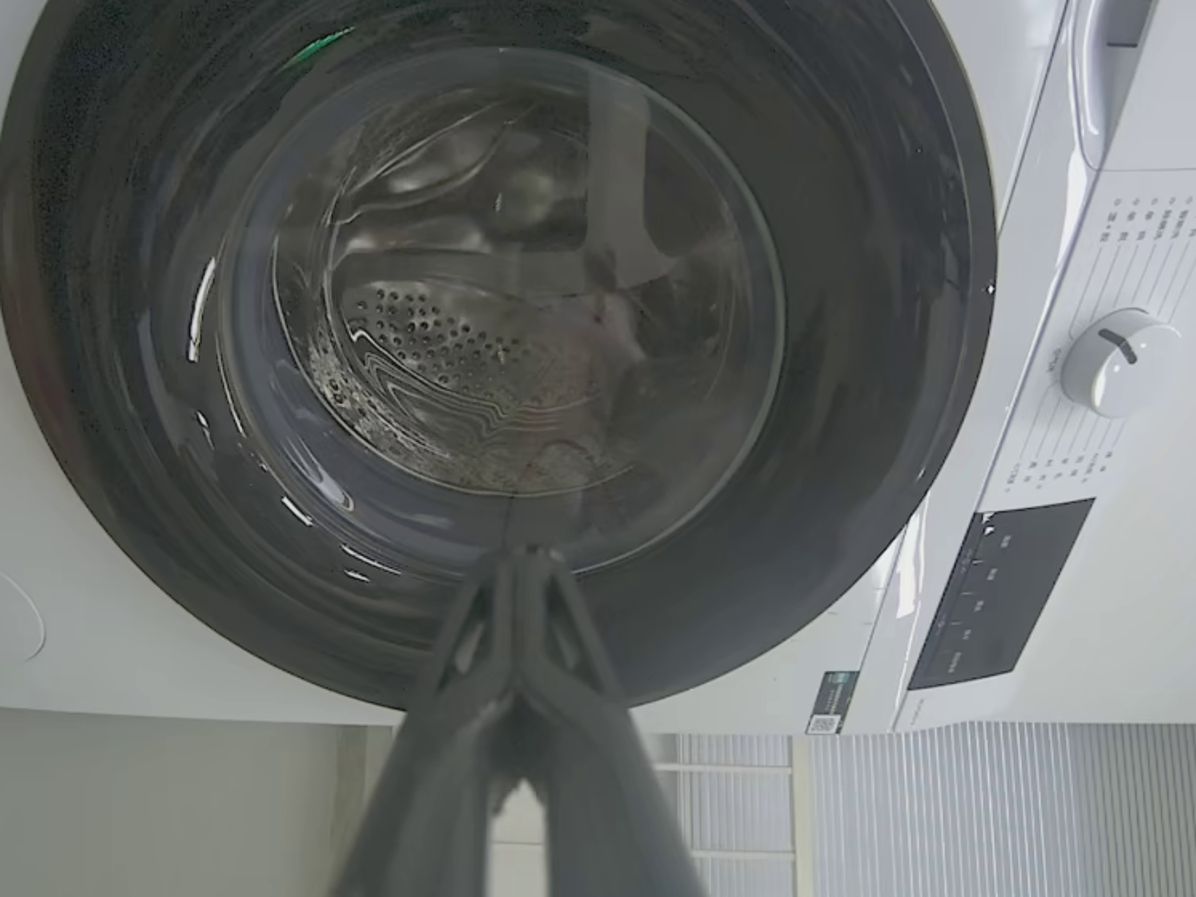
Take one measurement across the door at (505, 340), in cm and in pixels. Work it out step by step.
True size ≈ 49.0 cm
Endpoints: (8, 340), (987, 340)
Size in pixels = 987 − 8 = 979 px
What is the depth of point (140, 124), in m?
0.352
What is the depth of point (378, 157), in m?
0.414
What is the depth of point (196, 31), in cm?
32.8
